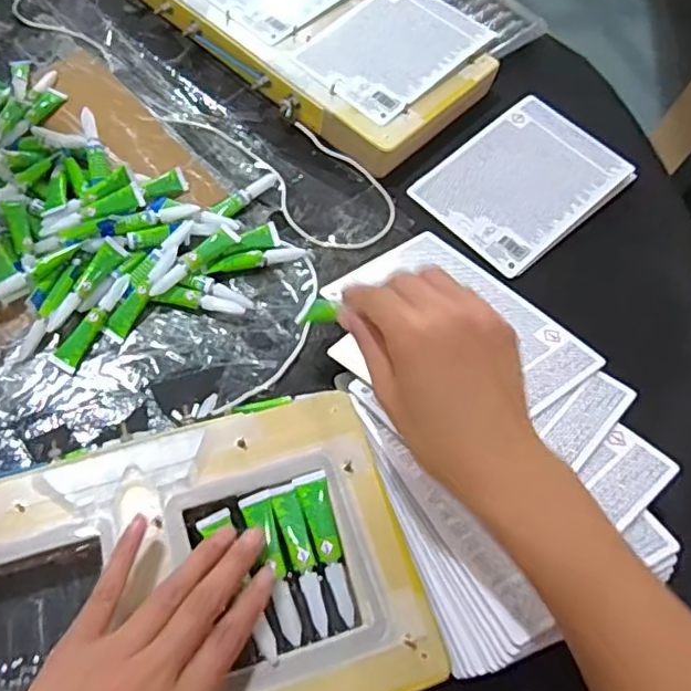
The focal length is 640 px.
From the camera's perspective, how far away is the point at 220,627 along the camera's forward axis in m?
0.34

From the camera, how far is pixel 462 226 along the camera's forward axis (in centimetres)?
54.4

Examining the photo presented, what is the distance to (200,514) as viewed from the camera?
1.282ft

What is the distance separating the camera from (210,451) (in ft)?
1.32

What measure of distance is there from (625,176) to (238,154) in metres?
0.33

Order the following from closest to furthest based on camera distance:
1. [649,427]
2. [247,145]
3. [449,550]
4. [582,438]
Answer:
[449,550]
[582,438]
[649,427]
[247,145]

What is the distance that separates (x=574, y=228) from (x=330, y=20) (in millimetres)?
290

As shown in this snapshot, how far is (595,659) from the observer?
31.2 centimetres

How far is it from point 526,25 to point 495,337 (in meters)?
0.48

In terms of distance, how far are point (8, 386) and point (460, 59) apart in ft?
1.54

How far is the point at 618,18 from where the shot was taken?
6.186 ft

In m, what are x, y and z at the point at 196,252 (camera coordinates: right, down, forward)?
(-0.114, -0.071, 0.475)

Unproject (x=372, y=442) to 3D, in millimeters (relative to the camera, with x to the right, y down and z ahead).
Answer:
(15, 59, 422)

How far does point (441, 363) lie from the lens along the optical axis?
314mm

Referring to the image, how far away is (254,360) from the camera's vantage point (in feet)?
1.54

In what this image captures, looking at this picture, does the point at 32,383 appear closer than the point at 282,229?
Yes

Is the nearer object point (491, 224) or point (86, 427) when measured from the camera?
point (86, 427)

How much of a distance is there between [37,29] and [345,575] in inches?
22.43

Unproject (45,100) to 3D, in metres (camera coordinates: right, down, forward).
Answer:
(-0.270, -0.220, 0.527)

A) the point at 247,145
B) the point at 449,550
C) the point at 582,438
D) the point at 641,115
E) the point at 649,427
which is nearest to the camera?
the point at 449,550

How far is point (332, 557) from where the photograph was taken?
1.281ft

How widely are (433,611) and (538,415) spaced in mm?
135

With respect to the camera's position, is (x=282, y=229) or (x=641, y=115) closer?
(x=282, y=229)
